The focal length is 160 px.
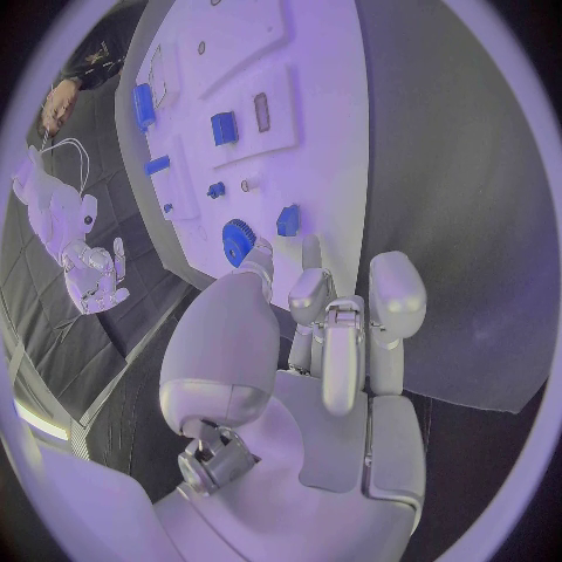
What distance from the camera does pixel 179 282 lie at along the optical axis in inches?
50.63

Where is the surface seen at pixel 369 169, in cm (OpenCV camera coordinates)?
(6.0, -6.4, 9.3)

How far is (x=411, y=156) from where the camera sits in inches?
2.84

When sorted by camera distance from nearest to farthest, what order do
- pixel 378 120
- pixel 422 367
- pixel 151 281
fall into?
pixel 378 120
pixel 422 367
pixel 151 281

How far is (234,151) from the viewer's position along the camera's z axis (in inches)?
5.00

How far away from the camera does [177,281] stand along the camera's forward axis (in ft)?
4.132

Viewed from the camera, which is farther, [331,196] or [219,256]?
[219,256]

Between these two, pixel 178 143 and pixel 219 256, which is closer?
pixel 178 143

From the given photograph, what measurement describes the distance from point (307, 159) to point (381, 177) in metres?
0.055

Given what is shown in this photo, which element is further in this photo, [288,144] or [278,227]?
[278,227]

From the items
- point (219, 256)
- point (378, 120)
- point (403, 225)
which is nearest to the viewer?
point (378, 120)

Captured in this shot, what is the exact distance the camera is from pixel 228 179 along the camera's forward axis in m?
0.158

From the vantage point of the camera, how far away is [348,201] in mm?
108

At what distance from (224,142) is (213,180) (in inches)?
2.84

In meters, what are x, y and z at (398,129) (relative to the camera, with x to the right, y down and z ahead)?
(0.073, -0.078, 0.068)

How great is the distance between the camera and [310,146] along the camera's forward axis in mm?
101

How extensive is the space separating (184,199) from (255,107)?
0.172m

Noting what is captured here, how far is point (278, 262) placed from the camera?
186 mm

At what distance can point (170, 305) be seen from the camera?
1.201 m

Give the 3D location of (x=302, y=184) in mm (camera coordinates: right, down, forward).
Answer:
(15, -64, 121)

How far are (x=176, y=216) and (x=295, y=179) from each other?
0.810ft

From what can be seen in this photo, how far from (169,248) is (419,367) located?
0.649 metres
